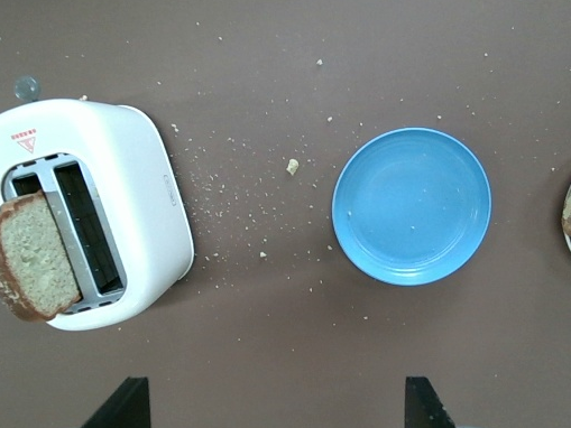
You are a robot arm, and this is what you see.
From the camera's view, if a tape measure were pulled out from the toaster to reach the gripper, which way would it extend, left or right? right
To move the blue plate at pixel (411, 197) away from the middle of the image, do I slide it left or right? right
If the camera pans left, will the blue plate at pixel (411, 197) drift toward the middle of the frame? no
